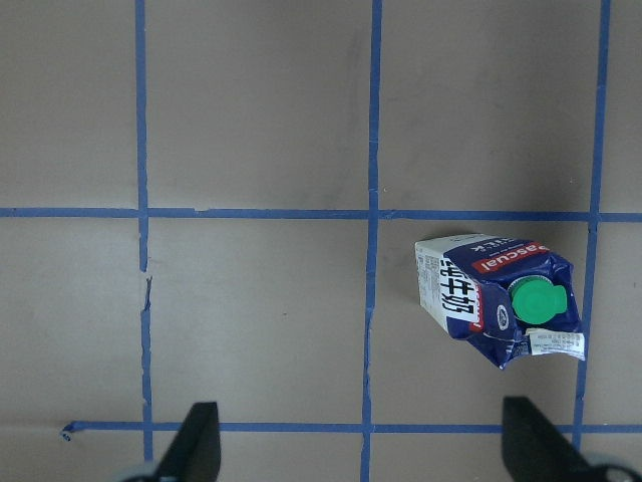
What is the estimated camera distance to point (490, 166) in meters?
0.49

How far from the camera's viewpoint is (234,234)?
50.1 cm

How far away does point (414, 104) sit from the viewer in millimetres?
487

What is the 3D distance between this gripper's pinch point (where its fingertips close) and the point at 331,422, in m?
0.39

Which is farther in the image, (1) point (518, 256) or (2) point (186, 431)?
(1) point (518, 256)

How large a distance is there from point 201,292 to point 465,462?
0.35 meters

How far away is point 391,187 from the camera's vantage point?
497 millimetres

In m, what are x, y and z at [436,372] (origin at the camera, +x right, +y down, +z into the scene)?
(0.127, 0.146, 0.520)

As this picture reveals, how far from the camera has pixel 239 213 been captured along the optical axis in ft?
1.64

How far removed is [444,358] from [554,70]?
327 millimetres

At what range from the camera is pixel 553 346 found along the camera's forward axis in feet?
1.01

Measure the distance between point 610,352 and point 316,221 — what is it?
35.9 centimetres

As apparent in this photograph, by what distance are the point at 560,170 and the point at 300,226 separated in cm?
28.3

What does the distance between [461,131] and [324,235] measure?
0.596 ft

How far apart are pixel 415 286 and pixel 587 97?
10.52 inches

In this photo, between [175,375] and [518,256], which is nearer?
[518,256]

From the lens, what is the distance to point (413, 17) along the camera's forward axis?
0.48 meters

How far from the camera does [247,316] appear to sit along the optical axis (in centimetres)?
51.1

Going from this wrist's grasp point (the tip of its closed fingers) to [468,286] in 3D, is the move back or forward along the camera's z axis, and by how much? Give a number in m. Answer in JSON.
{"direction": "forward", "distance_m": 0.211}

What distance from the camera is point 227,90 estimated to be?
1.590 ft

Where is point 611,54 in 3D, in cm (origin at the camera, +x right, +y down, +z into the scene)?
(30.0, -19.4, 48.3)

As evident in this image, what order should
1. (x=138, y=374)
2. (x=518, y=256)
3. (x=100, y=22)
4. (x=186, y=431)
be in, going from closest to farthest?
1. (x=186, y=431)
2. (x=518, y=256)
3. (x=100, y=22)
4. (x=138, y=374)

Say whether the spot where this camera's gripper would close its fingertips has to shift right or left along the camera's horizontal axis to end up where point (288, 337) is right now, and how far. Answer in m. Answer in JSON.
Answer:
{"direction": "left", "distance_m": 0.050}

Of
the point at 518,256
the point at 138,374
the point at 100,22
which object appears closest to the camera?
the point at 518,256

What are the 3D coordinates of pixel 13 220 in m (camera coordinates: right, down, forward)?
(-0.332, -0.022, 0.498)

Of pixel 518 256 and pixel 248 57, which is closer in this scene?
pixel 518 256

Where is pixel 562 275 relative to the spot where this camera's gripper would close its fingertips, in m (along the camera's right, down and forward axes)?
(0.153, -0.034, 0.161)
